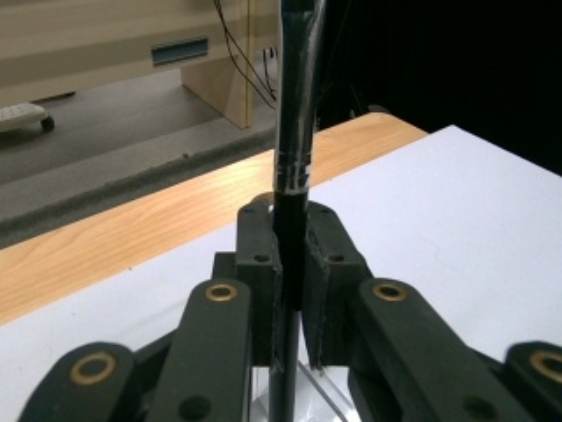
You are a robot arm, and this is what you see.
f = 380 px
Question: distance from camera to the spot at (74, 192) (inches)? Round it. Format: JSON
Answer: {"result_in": 49}

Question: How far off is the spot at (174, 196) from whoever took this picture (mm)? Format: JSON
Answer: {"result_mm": 363}

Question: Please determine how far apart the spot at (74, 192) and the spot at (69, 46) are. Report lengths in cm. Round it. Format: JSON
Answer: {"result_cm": 47}

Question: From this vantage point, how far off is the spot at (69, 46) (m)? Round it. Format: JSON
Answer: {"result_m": 1.05}

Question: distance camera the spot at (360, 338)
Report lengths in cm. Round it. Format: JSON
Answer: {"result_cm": 7}

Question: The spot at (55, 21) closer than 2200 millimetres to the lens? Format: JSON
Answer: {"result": true}

